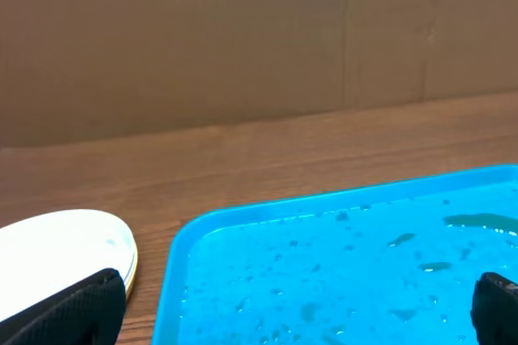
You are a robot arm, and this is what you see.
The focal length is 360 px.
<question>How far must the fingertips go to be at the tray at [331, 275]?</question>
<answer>Something like 222 mm.</answer>
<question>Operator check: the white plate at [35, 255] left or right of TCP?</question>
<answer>It's left for the white plate at [35, 255].</answer>
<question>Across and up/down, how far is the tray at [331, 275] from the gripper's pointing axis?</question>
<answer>To line the gripper up with the tray at [331, 275] in its own frame, it should move 27 mm to the right and 150 mm down.</answer>
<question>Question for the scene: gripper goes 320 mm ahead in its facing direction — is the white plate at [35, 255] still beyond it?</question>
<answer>Nope</answer>
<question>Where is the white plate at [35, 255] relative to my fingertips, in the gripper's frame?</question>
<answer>Move 255 mm to the left, 161 mm down and 197 mm forward.</answer>
